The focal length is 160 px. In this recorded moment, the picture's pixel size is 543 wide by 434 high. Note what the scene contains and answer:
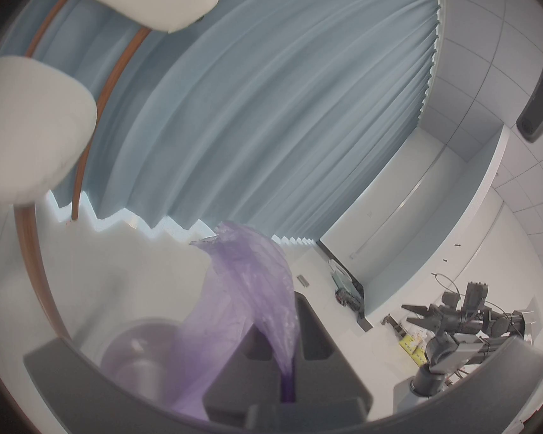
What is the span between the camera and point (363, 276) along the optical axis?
7.458 ft

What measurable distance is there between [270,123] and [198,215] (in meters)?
0.521

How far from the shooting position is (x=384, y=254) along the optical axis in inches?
85.72

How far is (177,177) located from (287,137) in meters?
0.536

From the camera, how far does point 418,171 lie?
1964 millimetres

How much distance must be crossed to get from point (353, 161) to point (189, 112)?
1.468m

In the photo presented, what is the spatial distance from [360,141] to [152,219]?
5.126ft

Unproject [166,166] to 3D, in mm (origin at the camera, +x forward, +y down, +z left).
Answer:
(521, -179, 378)

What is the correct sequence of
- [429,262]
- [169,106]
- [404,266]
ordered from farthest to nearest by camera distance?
[404,266]
[429,262]
[169,106]

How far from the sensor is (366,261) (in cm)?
229.5

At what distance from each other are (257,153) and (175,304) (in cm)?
73.0

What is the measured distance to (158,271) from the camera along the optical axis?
0.529 meters

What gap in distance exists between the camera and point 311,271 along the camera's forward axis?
5.165 feet

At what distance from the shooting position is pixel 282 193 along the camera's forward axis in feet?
3.638

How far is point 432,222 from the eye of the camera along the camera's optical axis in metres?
1.664

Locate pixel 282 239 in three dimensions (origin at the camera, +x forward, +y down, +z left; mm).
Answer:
(1668, 230, -109)

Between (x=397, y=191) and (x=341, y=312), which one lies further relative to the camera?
(x=397, y=191)

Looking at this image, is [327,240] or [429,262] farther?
[327,240]

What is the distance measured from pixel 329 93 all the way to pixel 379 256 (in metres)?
2.417

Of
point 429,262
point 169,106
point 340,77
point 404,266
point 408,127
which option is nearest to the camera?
point 169,106

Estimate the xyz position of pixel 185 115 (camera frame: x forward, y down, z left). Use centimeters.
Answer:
(46.0, -33.6, 29.3)

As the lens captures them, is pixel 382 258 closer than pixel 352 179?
No

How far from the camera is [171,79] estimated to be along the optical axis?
0.317 meters
